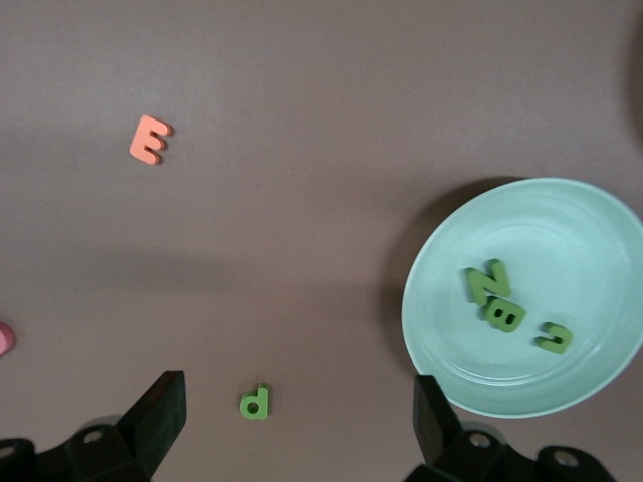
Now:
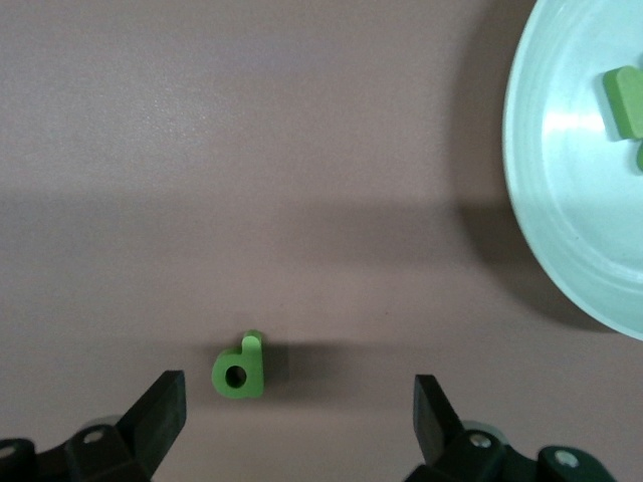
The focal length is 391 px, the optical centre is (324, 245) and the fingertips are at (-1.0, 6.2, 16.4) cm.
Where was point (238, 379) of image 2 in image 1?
[254, 409]
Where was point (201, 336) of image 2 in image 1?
[234, 384]
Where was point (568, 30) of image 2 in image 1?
[448, 245]
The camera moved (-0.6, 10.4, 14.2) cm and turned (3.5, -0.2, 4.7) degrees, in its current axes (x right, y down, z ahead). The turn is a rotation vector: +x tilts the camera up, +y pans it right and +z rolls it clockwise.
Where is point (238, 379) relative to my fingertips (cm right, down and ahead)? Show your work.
Match in image 1: (254, 409)
Lens distortion: small
Corrected for the turn = (254, 409) rotated by (-3.5, 0.2, -4.7) degrees = (268, 443)
Shift in y = 443 − 379 = 64 px
Pixels from centre = 443 − 245 = 198 px
Depth = (focal length × move down − pixels from centre × move ahead) ÷ shift = (391 × 10.4 − 198 × 14.2) ÷ 64 = (4066.4 − 2811.6) ÷ 64 = 1254.8 ÷ 64 = 19.6 cm
Right of the camera = (x − centre x) × depth ÷ focal length = (238 − 324) × 19.6 ÷ 391 = -4.3 cm
Down from the camera = (y − centre y) × depth ÷ focal length = (379 − 245) × 19.6 ÷ 391 = 6.7 cm
Offset = (right, down, depth) − fingertips = (-4.3, 6.7, 19.6) − (-1.0, 6.2, 16.4) = (-3.3, 0.5, 3.2) cm
Between the fingers? no
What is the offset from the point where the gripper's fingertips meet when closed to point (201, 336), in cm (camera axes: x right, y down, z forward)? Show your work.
Match in image 1: (234, 384)
Lens distortion: small
Corrected for the turn = (234, 384) rotated by (-3.5, 0.2, -4.7) degrees = (246, 418)
Shift in y = 418 − 336 = 82 px
Pixels from centre = 418 − 245 = 173 px
Depth = (focal length × move down − pixels from centre × move ahead) ÷ shift = (391 × 10.4 − 173 × 14.2) ÷ 82 = (4066.4 − 2456.6) ÷ 82 = 1609.8 ÷ 82 = 19.6 cm
Right of the camera = (x − centre x) × depth ÷ focal length = (201 − 324) × 19.6 ÷ 391 = -6.2 cm
Down from the camera = (y − centre y) × depth ÷ focal length = (336 − 245) × 19.6 ÷ 391 = 4.6 cm
Offset = (right, down, depth) − fingertips = (-6.2, 4.6, 19.6) − (-1.0, 6.2, 16.4) = (-5.2, -1.6, 3.2) cm
Between the fingers? no
